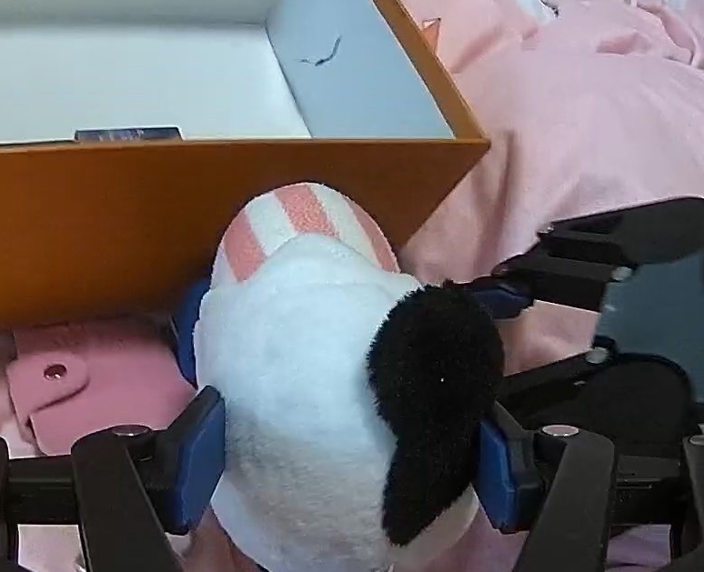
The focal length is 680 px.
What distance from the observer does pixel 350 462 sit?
125mm

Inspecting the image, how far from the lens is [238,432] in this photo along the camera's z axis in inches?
5.29

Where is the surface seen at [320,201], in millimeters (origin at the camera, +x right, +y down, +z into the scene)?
(-8, -21, 172)

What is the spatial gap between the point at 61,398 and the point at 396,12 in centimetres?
24.3

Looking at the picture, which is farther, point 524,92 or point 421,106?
point 524,92

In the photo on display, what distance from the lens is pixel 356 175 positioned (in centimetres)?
26.7

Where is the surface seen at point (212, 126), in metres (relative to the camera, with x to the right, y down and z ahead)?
(-0.079, -0.090, 0.373)

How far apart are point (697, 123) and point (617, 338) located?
0.865 feet

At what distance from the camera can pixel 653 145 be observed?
0.358 meters

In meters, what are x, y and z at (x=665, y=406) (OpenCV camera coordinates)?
(0.092, 0.036, 0.183)

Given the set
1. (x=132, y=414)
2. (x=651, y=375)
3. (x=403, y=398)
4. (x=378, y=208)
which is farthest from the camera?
(x=378, y=208)

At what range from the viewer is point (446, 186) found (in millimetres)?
305

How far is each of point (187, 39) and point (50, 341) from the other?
0.228 meters

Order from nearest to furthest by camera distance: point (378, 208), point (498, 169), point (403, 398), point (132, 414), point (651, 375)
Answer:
point (403, 398) → point (651, 375) → point (132, 414) → point (378, 208) → point (498, 169)

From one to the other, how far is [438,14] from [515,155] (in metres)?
0.197

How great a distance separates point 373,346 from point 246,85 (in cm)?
31.5

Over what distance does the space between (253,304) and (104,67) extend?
277mm

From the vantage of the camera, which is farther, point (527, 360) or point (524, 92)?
point (524, 92)

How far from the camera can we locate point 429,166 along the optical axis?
28.4 centimetres

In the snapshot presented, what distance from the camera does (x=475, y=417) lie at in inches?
5.04

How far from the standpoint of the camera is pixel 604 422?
0.621 ft

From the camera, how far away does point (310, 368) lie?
0.130 meters

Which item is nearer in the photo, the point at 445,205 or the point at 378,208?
the point at 378,208
